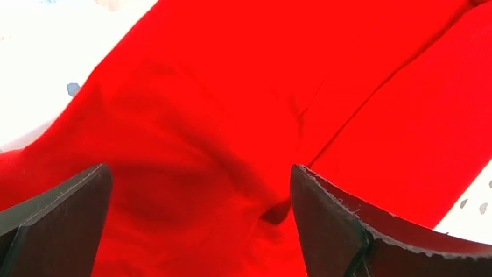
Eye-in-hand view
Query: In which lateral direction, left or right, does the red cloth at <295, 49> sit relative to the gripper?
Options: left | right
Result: right
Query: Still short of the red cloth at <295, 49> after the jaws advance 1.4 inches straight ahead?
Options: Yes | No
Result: Yes
